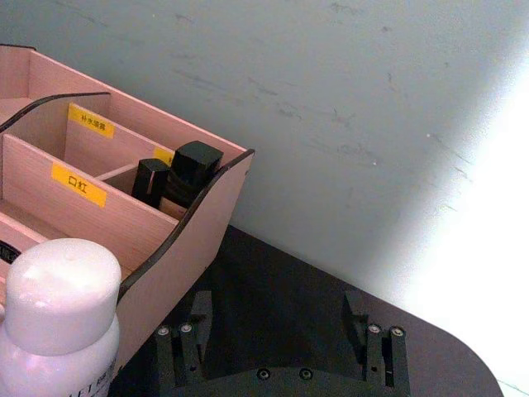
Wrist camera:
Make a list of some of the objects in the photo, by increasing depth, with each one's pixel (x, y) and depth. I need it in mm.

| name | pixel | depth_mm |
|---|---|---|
| white bottle | [59, 329] | 106 |
| pink wooden organizer | [72, 142] | 307 |

